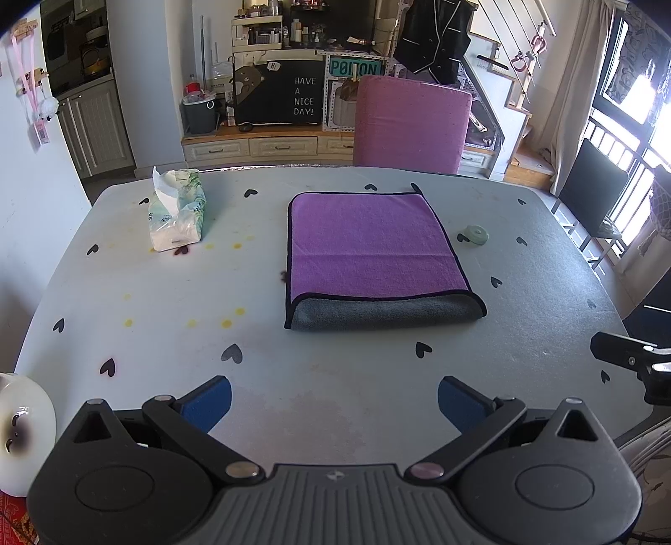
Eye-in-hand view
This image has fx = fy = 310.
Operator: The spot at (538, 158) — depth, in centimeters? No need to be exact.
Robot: 227 centimeters
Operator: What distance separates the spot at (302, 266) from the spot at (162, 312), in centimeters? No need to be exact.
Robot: 23 centimeters
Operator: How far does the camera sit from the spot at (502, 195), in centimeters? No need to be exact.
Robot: 69 centimeters
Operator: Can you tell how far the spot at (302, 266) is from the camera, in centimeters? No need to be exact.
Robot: 48 centimeters
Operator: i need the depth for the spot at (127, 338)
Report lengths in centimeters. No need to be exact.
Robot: 38 centimeters
